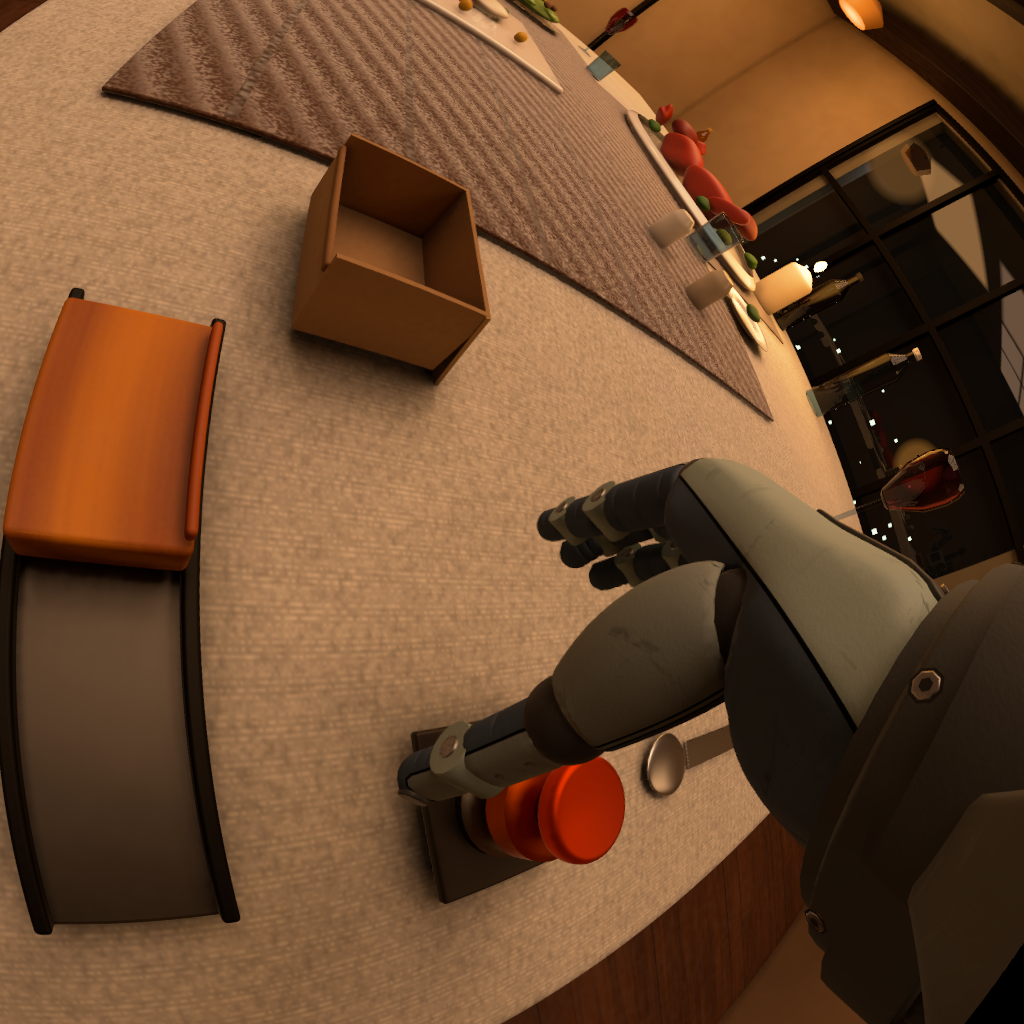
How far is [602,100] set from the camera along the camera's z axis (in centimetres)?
116.6

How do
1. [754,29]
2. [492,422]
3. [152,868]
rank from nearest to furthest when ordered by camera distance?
1. [152,868]
2. [492,422]
3. [754,29]

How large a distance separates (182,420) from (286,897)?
18.8cm

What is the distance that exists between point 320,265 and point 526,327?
0.218 m

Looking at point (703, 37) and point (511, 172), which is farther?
point (703, 37)

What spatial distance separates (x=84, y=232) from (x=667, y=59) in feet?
16.233

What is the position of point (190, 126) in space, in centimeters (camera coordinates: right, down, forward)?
(-22.1, -26.5, 23.3)

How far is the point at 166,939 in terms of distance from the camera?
0.113m

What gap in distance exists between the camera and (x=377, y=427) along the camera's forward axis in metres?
0.270

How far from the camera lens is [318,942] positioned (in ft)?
0.497

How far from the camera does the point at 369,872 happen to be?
0.181 metres

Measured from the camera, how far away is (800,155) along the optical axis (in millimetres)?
2779

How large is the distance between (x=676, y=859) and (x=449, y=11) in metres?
1.241

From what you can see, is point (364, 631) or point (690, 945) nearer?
point (364, 631)

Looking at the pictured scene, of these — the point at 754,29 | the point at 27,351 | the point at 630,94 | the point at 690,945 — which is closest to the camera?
the point at 27,351

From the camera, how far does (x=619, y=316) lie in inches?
21.55

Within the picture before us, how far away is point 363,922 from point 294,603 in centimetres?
14.8

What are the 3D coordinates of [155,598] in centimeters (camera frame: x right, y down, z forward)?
(-12.7, 3.1, 15.1)

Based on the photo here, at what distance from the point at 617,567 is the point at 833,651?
12.8 cm

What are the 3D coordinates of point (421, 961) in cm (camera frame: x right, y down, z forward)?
(-4.3, 21.2, 17.4)

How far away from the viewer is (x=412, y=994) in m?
0.163

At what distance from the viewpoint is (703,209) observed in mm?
1147

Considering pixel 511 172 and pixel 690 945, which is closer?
pixel 511 172
